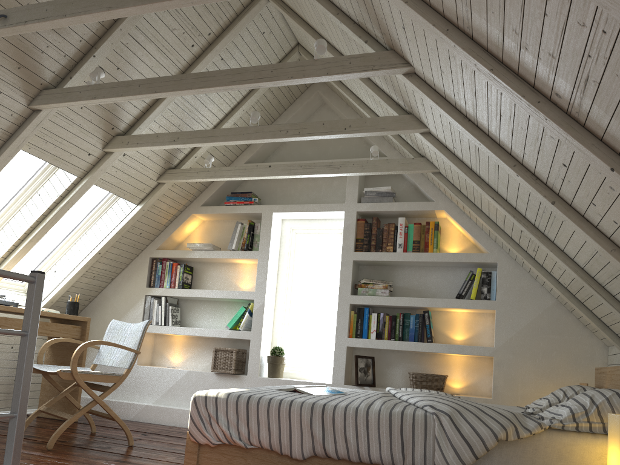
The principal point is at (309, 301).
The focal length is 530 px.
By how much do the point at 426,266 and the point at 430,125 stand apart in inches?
58.0

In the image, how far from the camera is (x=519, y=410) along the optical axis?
2.75 m

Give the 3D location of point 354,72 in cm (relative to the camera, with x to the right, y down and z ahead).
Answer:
(19, -100, 233)

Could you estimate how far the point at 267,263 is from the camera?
4.26m

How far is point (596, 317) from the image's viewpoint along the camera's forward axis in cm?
303

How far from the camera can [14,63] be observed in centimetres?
271

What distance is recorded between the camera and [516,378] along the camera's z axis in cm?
357

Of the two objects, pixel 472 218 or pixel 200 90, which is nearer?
pixel 200 90

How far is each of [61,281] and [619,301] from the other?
3.90 meters

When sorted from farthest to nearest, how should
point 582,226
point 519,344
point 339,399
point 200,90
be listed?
1. point 519,344
2. point 200,90
3. point 339,399
4. point 582,226

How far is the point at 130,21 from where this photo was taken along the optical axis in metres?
2.88

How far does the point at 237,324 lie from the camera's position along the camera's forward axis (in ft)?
14.4

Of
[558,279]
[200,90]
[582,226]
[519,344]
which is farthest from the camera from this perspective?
[519,344]

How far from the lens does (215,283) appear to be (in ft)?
15.2

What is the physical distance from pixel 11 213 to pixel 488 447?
344 centimetres

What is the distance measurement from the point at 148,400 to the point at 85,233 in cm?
146

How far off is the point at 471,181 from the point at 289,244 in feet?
6.68

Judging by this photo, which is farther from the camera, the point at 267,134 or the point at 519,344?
the point at 519,344

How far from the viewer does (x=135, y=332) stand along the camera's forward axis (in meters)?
3.47

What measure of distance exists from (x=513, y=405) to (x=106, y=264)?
3360 mm

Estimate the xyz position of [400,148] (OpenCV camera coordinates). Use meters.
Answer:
(0.66, -1.11, 3.87)

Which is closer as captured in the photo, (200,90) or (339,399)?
(339,399)

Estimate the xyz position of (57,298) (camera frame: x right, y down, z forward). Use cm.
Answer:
(-206, -3, 436)
